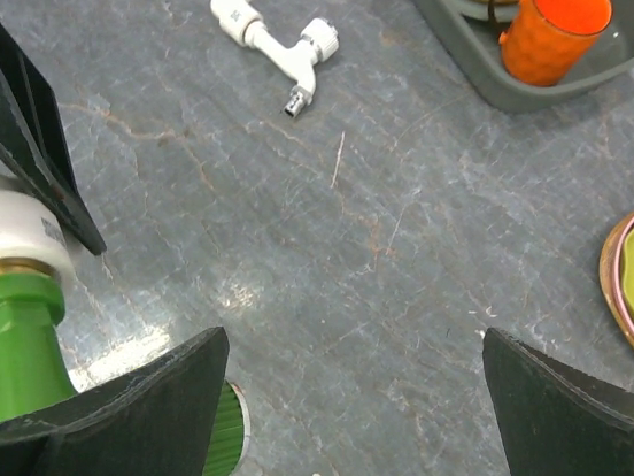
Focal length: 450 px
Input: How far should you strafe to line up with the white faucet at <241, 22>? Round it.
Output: Best guess: 12 cm to the left.
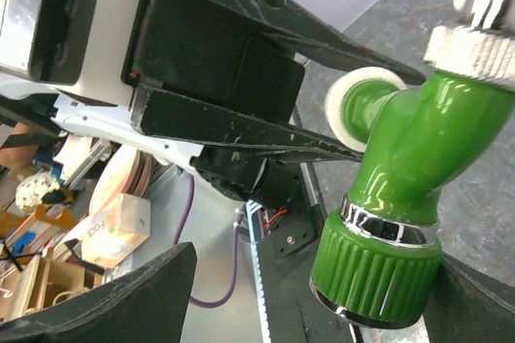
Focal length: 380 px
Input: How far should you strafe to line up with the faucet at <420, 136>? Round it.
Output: Best guess: 3 cm to the right.
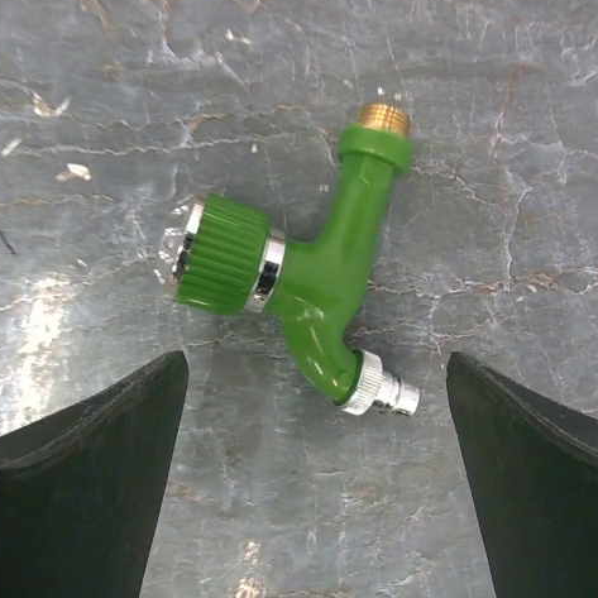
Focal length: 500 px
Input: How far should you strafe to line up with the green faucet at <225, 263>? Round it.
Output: Best guess: 3 cm to the left.
